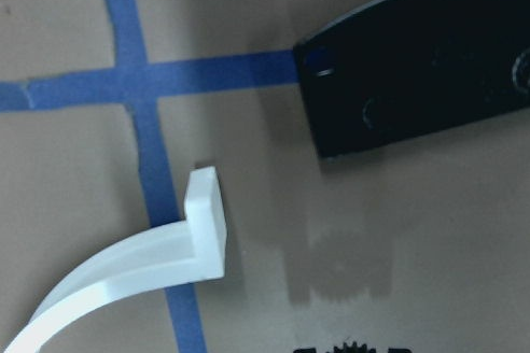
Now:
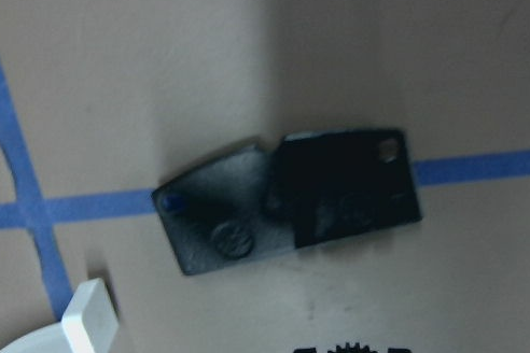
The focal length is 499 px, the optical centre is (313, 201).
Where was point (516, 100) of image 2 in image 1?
out of view
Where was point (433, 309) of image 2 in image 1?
out of view
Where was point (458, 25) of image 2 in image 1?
out of view
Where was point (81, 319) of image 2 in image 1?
[209, 205]
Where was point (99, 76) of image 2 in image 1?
out of view
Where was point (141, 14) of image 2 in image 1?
out of view
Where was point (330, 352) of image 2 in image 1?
on the gripper
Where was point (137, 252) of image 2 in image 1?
[256, 136]
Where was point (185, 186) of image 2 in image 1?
[335, 39]
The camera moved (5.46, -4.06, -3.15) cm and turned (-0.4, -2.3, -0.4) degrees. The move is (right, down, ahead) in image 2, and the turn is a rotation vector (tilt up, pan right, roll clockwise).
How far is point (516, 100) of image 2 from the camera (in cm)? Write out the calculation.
In image 1: out of view, so can't triangulate
Depth ≈ 17.2 cm
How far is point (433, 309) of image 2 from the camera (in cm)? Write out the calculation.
In image 1: out of view, so can't triangulate
Depth ≈ 19.9 cm
